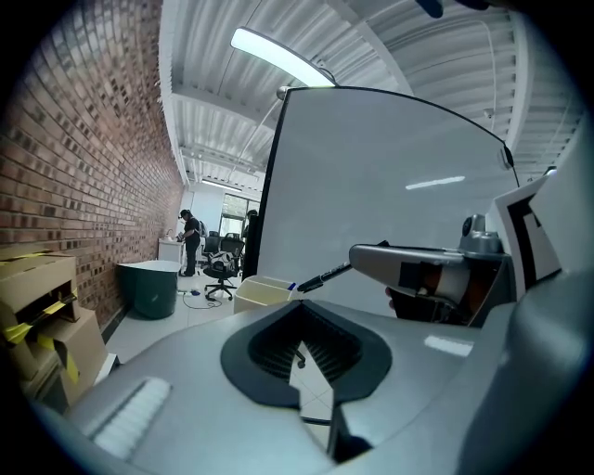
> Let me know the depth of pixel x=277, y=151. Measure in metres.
Roughly 0.406 metres from the viewpoint.
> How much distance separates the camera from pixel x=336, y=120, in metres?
I'd say 0.376 metres.
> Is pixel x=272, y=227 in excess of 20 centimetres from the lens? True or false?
True.
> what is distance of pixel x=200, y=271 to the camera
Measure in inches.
126.8 inches from the camera.
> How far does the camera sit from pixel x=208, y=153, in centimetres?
I'd estimate 259.7 centimetres.
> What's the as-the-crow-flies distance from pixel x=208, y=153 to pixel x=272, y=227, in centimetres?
About 348.7 centimetres.
